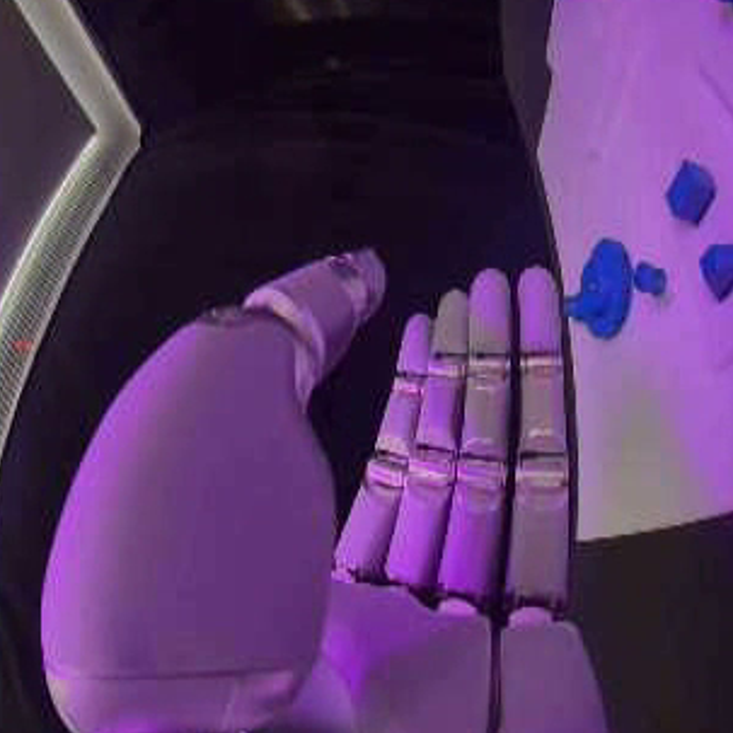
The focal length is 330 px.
Tell me how far into the scene the point at [124, 255] sits, measured from the camera. Answer in meters. approximately 0.974 m
How far apart, point to point, are the point at [267, 71] and the point at [124, 255]? Answer in meters. approximately 0.799 m
Find the distance between the point at [564, 93] and the camera. Answer in meters. approximately 0.279 m
how far away is the point at [267, 71] from the camera in this shot
Answer in meters. approximately 1.071 m
If you measured straight from the point at [335, 127] to the point at [480, 143] with a ruler, what would you get? Answer in meters. approximately 0.460 m
